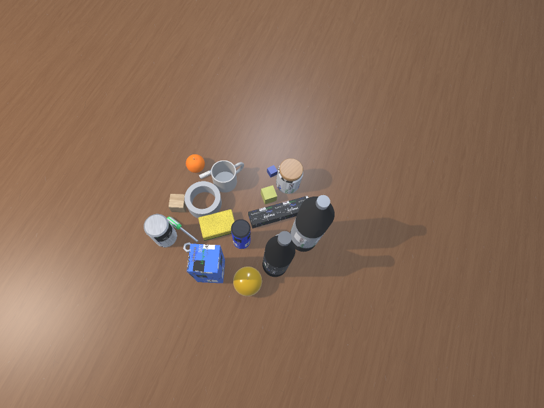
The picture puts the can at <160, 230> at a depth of 35.3 in.
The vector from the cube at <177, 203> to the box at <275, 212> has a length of 11.7 in.
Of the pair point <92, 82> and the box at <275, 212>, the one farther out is point <92, 82>.
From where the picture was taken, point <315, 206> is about 30.4 in away.
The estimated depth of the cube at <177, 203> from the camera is 39.8 in.
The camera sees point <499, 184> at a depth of 45.5 in.
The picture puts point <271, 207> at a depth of 40.8 in.
